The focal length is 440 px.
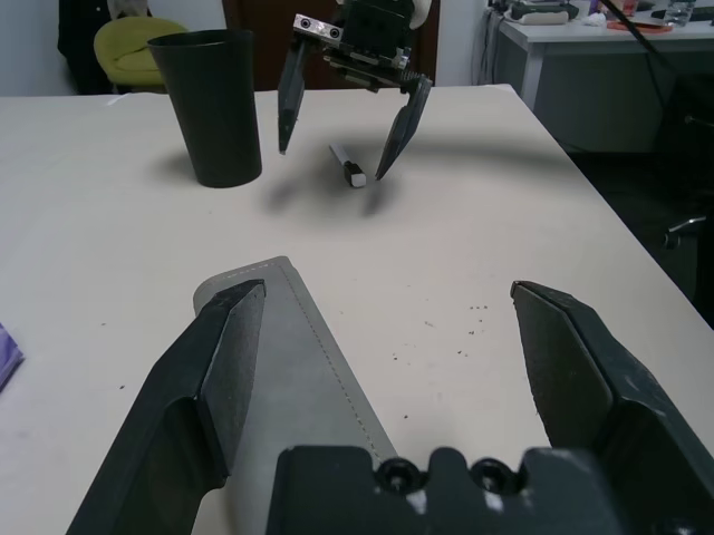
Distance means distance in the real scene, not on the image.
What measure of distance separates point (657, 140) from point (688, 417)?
7.464 feet

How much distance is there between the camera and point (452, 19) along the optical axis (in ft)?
5.987

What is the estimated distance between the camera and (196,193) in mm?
395

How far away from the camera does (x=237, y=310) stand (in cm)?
10.3

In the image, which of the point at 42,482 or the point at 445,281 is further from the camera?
the point at 445,281

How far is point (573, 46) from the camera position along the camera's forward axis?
49.29 inches

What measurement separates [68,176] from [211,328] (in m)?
0.444

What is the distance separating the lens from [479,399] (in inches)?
7.93

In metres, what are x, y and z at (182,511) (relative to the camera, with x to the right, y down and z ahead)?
(-0.031, 0.043, 0.076)

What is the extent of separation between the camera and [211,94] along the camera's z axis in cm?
34.8

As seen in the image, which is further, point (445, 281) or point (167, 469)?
point (445, 281)

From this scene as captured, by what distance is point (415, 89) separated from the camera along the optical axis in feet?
1.055

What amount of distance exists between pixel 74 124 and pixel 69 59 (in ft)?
4.941

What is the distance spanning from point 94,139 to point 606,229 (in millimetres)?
558

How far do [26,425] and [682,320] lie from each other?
0.335 meters

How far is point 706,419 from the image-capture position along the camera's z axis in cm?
18.8

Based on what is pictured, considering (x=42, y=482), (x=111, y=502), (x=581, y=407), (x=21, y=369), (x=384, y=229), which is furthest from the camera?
(x=384, y=229)

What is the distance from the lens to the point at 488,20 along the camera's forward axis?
1803 millimetres

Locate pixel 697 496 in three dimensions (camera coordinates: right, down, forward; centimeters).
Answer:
(5.0, 3.3, 6.3)

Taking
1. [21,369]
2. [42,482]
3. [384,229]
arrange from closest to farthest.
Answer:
1. [42,482]
2. [21,369]
3. [384,229]

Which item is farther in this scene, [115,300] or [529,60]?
[529,60]

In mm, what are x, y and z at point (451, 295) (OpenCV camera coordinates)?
(57, 16, 263)
